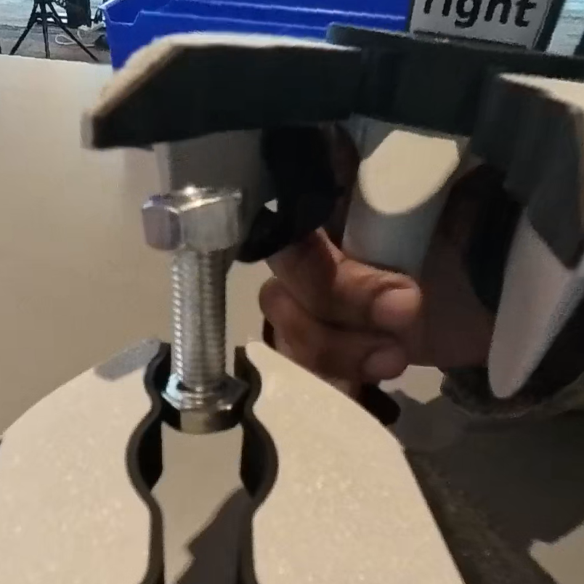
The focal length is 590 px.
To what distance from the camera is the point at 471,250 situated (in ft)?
0.532

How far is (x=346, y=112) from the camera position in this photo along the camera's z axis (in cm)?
15.9

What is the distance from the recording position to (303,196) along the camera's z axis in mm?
167

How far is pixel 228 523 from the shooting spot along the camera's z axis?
222 mm

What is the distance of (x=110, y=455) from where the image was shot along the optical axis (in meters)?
0.085

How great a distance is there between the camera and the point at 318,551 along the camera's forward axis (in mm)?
73
